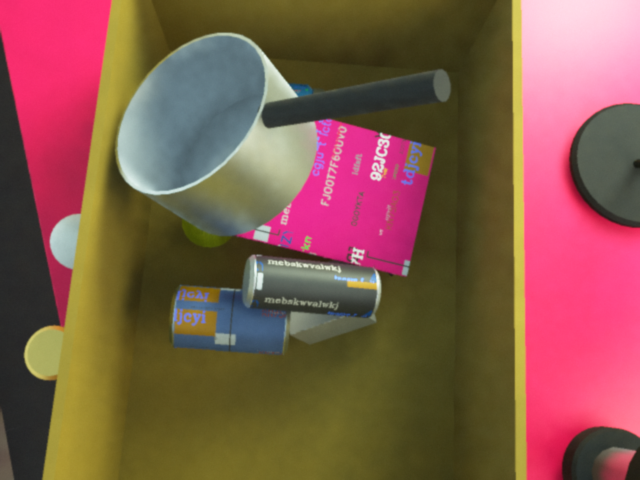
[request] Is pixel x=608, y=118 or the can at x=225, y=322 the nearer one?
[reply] can at x=225, y=322
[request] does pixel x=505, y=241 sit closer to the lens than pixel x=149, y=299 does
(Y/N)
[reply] Y
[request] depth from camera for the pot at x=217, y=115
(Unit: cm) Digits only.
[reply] 70.9
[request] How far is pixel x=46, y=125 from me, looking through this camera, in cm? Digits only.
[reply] 83.1
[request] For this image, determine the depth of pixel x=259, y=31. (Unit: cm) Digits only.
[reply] 79.6
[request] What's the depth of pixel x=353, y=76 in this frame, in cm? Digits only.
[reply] 86.0
